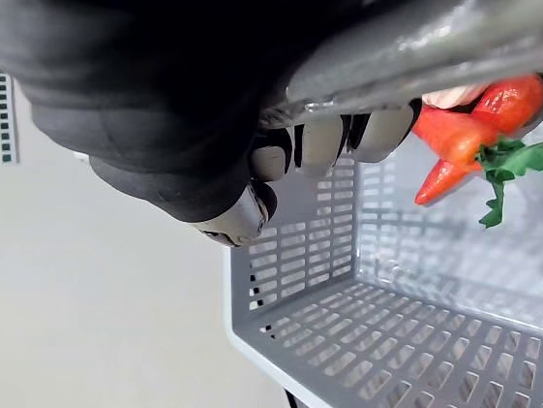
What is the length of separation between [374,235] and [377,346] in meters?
0.13

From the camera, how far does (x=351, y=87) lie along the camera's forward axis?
0.186 feet

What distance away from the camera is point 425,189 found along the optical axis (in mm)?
260

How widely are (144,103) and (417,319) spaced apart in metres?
0.30

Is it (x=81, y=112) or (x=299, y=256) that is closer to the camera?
(x=81, y=112)

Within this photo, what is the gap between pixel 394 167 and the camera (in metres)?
0.30

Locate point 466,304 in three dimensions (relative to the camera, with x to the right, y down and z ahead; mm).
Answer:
(180, 93, 273)

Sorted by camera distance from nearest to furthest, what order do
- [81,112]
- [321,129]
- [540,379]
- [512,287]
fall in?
[81,112] → [321,129] → [540,379] → [512,287]

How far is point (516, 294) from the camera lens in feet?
0.82

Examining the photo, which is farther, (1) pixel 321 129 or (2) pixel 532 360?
(2) pixel 532 360

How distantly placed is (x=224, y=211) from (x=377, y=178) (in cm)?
27.0

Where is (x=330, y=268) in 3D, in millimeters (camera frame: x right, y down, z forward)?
(65, 72, 326)

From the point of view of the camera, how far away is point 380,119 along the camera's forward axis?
8.0 cm

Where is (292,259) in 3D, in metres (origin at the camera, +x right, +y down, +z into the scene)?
(0.021, 0.055, 0.293)

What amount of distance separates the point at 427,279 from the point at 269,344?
0.17 meters

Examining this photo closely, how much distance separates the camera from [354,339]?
0.24m

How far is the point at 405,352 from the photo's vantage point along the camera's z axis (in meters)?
0.23

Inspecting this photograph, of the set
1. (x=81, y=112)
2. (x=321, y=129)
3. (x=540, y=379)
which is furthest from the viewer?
(x=540, y=379)

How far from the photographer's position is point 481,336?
0.782 feet

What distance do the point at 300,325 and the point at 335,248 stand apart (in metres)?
0.10

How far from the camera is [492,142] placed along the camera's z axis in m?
0.20

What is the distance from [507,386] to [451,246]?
0.400 feet

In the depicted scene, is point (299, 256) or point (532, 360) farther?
point (299, 256)
